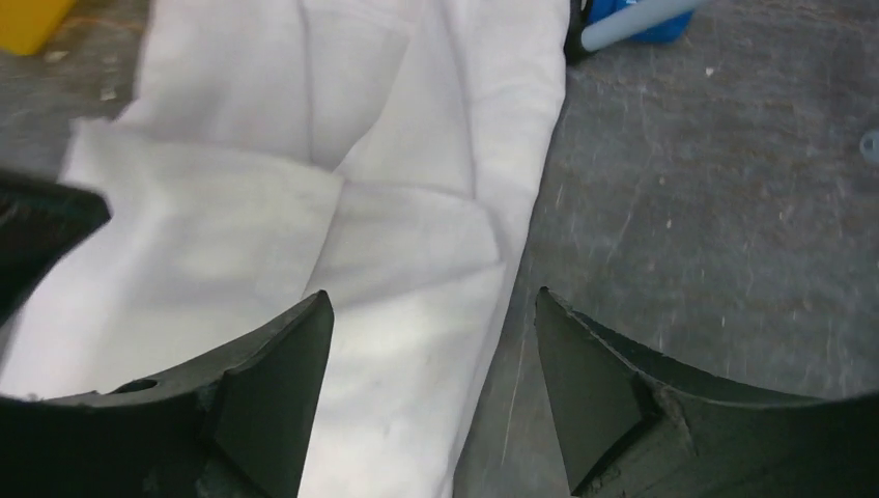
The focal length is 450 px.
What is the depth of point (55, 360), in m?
0.252
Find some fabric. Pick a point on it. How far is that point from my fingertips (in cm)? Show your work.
Where the fingertips would meet: pixel (432, 301), depth ≈ 15.0 cm
Fabric: pixel (318, 158), depth ≈ 26.4 cm
Forward = object depth − fingertip depth = 26.4 − 15.0 = 11.4 cm
Right of the fingertips ≈ -6.8 cm
Down from the fingertips ≈ -7.1 cm
Distance = √(forward² + right² + down²) = √(11.4² + (-6.8)² + (-7.1)²) = 15.1 cm
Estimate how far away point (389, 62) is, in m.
0.269
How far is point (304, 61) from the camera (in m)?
0.271
